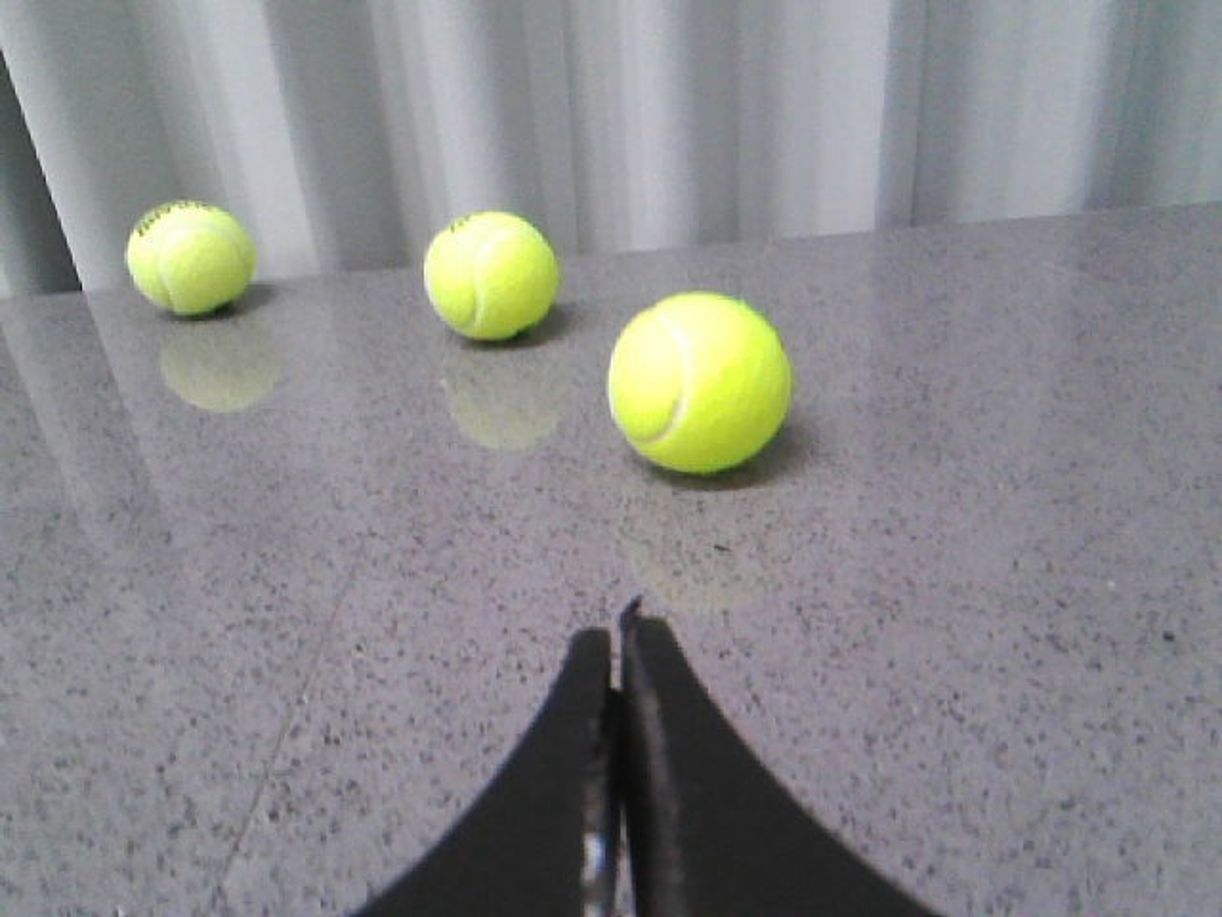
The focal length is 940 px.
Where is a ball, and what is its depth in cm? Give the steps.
Position in the image: (697, 377)
Opposite edges: (608, 383), (791, 383)
Apparent size = 791 - 608 = 183 px
Real size ≈ 6.6 cm
Distance = focal length * real size / apparent size = 940 * 6.6 / 183 = 33.9 cm
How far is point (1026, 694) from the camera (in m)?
0.240
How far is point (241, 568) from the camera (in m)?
0.318
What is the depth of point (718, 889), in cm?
6.3
